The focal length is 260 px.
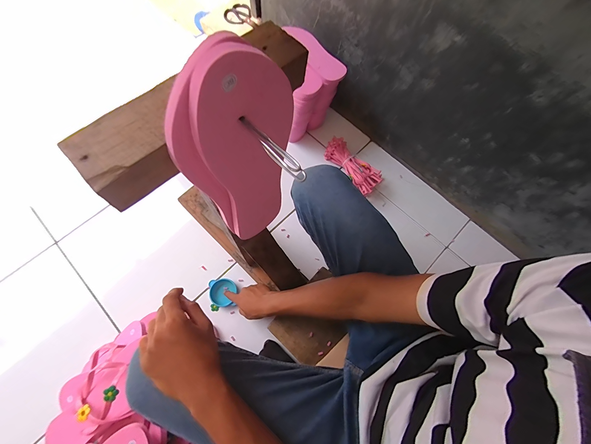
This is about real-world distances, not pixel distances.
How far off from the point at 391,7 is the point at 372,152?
0.39 meters

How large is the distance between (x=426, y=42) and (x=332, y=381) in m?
0.71

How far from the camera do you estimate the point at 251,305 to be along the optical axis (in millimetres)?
588

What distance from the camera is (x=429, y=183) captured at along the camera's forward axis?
824 millimetres

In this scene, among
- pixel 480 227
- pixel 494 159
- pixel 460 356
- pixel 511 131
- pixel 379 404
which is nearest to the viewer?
pixel 460 356

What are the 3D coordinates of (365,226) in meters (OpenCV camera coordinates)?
(0.119, 0.007, 0.447)

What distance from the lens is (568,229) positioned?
596 millimetres

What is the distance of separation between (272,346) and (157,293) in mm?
374

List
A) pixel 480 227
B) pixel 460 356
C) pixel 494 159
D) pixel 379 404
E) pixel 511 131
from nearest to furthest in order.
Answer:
1. pixel 460 356
2. pixel 379 404
3. pixel 511 131
4. pixel 494 159
5. pixel 480 227

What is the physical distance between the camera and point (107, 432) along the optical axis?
0.44 metres

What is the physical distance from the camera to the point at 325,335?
1.911 ft

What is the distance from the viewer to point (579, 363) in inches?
5.82

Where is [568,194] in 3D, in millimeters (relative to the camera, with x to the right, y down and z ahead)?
(570, -56, 551)

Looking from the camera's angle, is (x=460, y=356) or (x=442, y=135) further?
(x=442, y=135)

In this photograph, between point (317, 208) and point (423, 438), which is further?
point (317, 208)

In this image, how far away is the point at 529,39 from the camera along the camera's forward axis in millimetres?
450

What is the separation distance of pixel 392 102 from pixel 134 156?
2.357 ft

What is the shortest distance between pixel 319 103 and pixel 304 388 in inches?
28.15

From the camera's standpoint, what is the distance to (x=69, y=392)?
492 mm

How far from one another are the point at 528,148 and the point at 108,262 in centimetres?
109.2

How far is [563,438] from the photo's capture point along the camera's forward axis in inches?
6.29

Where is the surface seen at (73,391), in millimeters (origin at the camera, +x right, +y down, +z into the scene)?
(-415, 317, 494)

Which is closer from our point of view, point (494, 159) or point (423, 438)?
point (423, 438)
